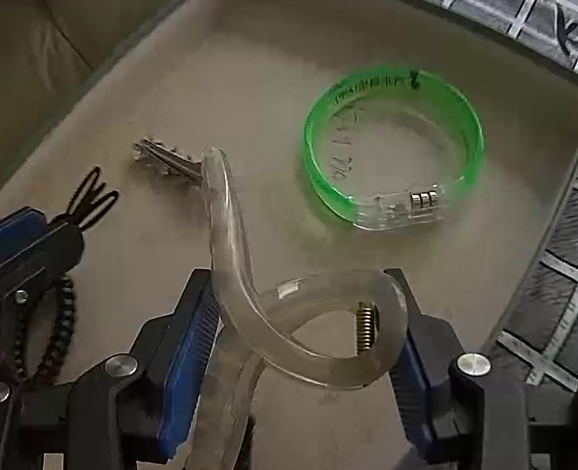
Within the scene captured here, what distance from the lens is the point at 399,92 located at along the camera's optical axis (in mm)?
190

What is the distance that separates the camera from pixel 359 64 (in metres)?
0.203

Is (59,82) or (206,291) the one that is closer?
(206,291)

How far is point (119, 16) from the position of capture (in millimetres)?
390

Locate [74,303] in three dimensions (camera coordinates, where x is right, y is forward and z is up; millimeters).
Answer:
(-98, 185, -34)

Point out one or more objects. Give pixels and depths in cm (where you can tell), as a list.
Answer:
- tray [420, 5]: 17.7 cm
- green bangle [393, 141]

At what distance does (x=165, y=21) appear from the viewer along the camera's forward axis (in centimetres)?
20.9

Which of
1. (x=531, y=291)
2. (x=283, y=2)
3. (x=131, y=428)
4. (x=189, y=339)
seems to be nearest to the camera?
(x=131, y=428)

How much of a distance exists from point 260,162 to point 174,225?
4.7 centimetres

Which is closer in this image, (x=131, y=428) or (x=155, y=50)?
(x=131, y=428)

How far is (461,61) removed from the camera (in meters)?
0.180

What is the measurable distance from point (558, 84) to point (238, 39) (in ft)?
0.548

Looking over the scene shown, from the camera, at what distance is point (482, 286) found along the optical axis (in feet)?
0.522

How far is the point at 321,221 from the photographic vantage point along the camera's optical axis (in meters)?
0.180

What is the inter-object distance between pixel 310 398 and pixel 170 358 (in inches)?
3.39

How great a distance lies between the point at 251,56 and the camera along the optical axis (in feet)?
0.717

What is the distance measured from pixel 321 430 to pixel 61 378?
0.116 metres

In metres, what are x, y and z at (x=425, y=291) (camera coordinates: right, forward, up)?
(0.052, 0.163, -0.022)
